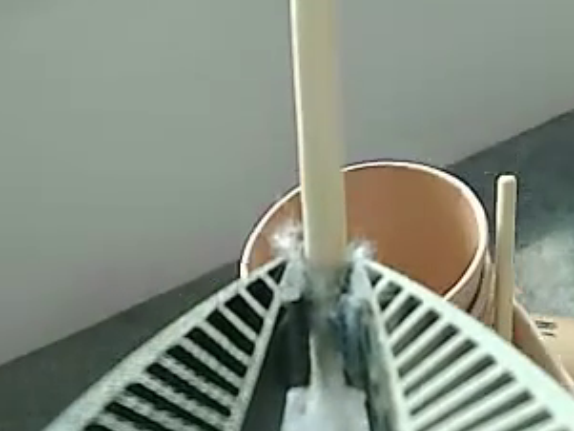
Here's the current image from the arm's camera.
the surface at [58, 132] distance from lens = 48cm
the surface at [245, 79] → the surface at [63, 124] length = 10cm
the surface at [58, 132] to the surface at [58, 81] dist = 3cm
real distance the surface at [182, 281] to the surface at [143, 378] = 46cm
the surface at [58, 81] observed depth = 46cm
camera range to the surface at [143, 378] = 11cm
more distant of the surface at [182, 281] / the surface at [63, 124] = the surface at [182, 281]
